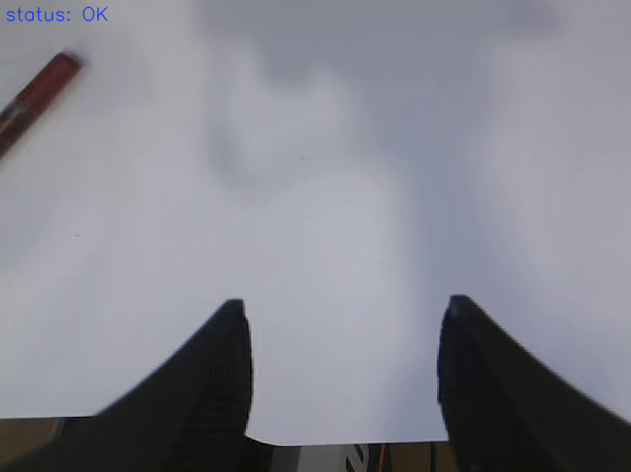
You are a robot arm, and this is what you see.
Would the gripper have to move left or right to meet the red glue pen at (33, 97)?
left
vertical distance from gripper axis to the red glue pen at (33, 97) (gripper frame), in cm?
up by 0.8
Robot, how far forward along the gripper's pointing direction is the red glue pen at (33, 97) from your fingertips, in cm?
17.4
